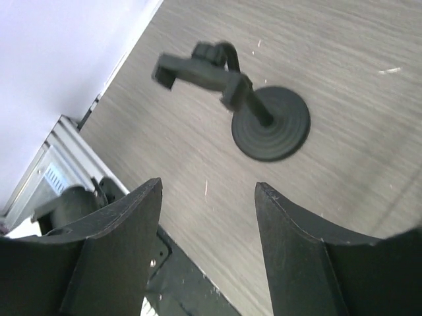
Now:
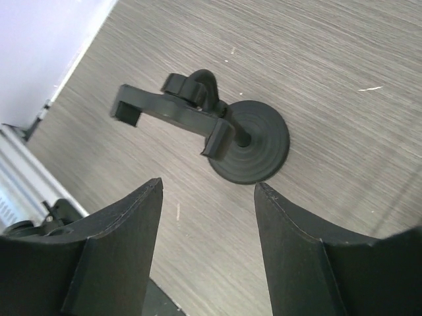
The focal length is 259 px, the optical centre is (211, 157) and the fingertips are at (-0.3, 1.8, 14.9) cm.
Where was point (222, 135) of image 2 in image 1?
[237, 84]
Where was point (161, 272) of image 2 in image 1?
[189, 242]
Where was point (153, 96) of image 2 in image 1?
[185, 61]
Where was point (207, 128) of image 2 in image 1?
[225, 78]
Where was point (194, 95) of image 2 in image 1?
[214, 56]
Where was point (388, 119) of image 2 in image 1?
[408, 98]
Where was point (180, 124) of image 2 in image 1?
[204, 81]
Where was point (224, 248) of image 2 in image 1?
[247, 220]
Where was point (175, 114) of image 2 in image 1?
[201, 72]
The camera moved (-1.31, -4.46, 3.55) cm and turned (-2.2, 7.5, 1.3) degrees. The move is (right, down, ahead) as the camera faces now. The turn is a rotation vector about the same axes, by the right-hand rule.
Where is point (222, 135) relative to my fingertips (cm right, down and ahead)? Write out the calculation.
Match in image 1: (237, 84)
Lens distortion: small
With the camera's turn undone = (237, 84) rotated by (2.2, -7.5, -1.3) degrees = (201, 73)
Disparity in y = 73 − 135 = -62 px
Pixels from centre = 73 − 157 = -84 px
Depth = (focal length × move down − pixels from centre × move ahead) / disparity = (259 × (-4.46) − (-84) × 3.55) / (-62) = (-1155.14 − (-298.2)) / (-62) = -856.94 / (-62) = 13.8 cm
Right of the camera = (x − centre x) × depth / focal length = (222 − 211) × 13.8 / 259 = 0.6 cm
Down from the camera = (y − centre y) × depth / focal length = (135 − 157) × 13.8 / 259 = -1.2 cm
From the fingertips = (right, down, depth) − fingertips = (0.6, -1.2, 13.8) − (-0.3, 1.8, 14.9) = (0.9, -3.0, -1.1) cm
Would the fingertips close on that exact spot? no
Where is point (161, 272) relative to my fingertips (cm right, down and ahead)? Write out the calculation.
Match in image 1: (189, 242)
Lens distortion: small
With the camera's turn undone = (189, 242) rotated by (2.2, -7.5, -1.3) degrees = (157, 233)
Disparity in y = 233 − 272 = -39 px
Pixels from centre = 233 − 157 = 76 px
Depth = (focal length × move down − pixels from centre × move ahead) / disparity = (259 × (-4.46) − 76 × 3.55) / (-39) = (-1155.14 − 269.8) / (-39) = -1424.94 / (-39) = 36.5 cm
Right of the camera ≈ -7.2 cm
Down from the camera ≈ 16.4 cm
From the fingertips = (right, down, depth) − fingertips = (-7.2, 16.4, 36.5) − (-0.3, 1.8, 14.9) = (-6.9, 14.6, 21.6) cm
Would the fingertips close on that exact spot? no
